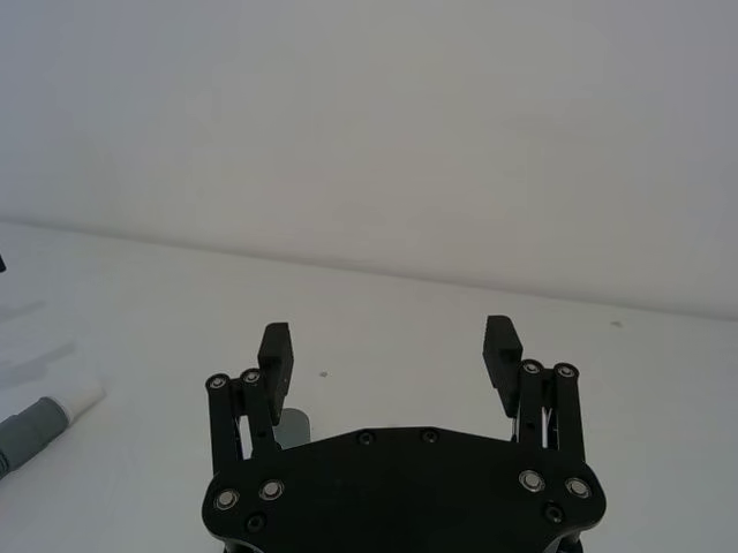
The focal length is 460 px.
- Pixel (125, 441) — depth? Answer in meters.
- 0.291 m
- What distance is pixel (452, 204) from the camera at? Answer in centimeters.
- 43.0 cm
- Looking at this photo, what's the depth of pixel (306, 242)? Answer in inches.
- 19.1 in
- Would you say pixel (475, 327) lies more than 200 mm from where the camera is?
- Yes
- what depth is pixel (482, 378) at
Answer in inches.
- 13.9 in
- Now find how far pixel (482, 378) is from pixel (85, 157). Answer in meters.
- 0.467 m
